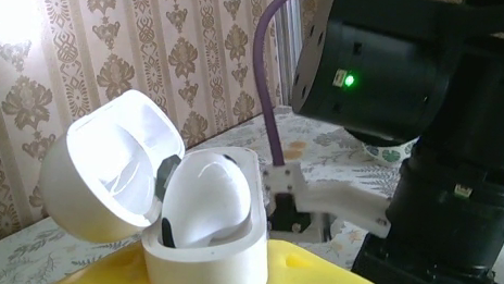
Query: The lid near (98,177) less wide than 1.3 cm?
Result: no
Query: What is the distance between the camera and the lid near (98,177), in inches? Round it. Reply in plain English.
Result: Seen from the camera, the lid near (98,177) lies at a depth of 3 in.
